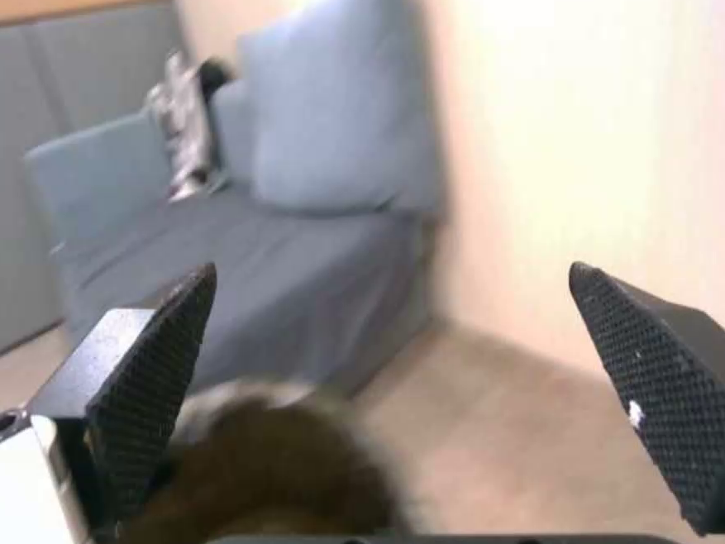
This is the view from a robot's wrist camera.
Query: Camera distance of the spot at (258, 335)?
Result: The camera is 77.2 cm from the spot at (258, 335).
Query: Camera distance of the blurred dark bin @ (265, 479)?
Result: The camera is 27.2 cm from the blurred dark bin @ (265, 479).
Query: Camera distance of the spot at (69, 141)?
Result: The camera is 158.6 cm from the spot at (69, 141).
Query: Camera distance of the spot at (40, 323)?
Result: The camera is 169.1 cm from the spot at (40, 323).
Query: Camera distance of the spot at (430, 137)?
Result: The camera is 93.9 cm from the spot at (430, 137).
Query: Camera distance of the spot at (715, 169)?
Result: The camera is 62.2 cm from the spot at (715, 169).
